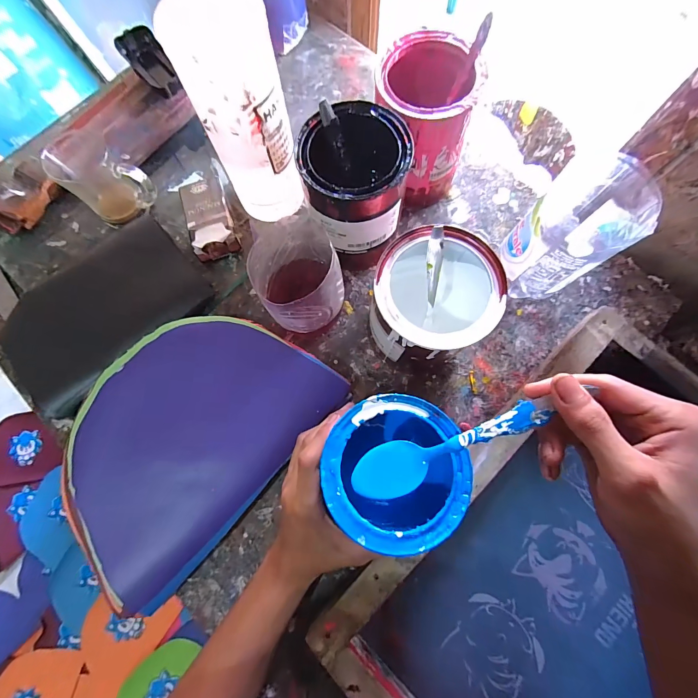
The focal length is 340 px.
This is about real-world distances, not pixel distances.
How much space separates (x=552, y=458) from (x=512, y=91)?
1.026 meters

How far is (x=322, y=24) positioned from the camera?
529 millimetres

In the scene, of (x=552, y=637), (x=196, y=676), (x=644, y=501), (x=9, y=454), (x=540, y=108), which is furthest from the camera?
(x=9, y=454)

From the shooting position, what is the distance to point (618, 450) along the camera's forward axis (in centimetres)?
19.1

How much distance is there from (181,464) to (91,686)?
40.19 inches

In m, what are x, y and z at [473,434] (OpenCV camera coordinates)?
(0.087, 0.060, 0.237)

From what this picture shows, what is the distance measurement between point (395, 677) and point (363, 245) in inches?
17.05

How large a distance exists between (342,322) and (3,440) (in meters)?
1.244

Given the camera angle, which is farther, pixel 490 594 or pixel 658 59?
pixel 658 59

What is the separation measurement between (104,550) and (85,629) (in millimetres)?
915

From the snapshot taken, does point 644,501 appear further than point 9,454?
No

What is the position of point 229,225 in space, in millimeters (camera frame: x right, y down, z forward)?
(-147, -152, 412)

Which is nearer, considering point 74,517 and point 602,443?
point 602,443

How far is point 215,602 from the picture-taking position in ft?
1.138

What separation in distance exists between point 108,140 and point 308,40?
1.090 feet

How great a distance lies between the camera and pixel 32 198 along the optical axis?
0.428 m

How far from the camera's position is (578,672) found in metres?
0.325

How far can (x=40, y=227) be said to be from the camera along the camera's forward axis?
44.6cm

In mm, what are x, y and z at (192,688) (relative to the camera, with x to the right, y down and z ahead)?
(-136, 295, 292)

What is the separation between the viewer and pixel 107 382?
0.370 m

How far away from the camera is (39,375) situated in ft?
1.238

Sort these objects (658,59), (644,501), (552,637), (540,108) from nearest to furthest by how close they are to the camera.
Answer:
(644,501), (552,637), (658,59), (540,108)

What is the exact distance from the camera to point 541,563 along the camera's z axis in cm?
34.5
